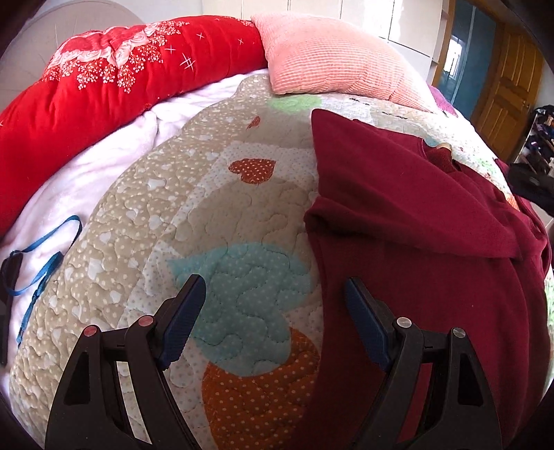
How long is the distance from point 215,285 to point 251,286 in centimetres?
2.3

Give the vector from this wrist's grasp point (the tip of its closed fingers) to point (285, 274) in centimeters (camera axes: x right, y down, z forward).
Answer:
(0.8, -0.5, 0.3)

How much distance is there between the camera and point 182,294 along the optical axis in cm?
9.1

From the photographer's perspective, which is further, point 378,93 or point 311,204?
point 378,93

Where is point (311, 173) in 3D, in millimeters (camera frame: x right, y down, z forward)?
(36, -51, 196)

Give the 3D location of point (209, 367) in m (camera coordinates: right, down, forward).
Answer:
(-0.035, 0.077, 0.095)

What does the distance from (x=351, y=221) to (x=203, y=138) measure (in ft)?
0.648

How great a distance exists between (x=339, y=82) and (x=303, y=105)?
0.351 feet

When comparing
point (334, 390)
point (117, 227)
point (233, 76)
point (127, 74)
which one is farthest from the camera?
point (233, 76)

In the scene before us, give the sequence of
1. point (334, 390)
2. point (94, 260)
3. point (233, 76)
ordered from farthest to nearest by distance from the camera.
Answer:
1. point (233, 76)
2. point (94, 260)
3. point (334, 390)

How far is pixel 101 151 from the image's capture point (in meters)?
0.227

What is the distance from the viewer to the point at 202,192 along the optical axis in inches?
6.93

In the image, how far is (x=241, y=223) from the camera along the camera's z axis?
15.7cm

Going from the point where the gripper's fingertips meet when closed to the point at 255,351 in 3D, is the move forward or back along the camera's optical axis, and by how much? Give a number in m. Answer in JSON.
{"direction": "back", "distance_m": 0.028}

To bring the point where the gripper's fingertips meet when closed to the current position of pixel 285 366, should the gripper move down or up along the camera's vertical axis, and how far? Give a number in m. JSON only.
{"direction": "down", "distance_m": 0.041}

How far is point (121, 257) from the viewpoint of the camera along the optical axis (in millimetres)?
128

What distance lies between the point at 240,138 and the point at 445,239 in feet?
0.761

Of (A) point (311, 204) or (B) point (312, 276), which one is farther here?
(A) point (311, 204)

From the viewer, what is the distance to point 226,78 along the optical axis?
0.409 m

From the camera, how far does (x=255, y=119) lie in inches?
10.51

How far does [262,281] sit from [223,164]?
0.413 ft

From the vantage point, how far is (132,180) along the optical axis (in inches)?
6.79

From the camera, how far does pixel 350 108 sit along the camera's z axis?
0.962 ft

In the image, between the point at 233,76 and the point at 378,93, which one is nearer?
the point at 378,93

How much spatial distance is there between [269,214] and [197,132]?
16.4 cm

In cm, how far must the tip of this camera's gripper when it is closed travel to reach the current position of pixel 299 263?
2.2

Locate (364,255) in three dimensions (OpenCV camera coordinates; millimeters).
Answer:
(56, 18, 124)
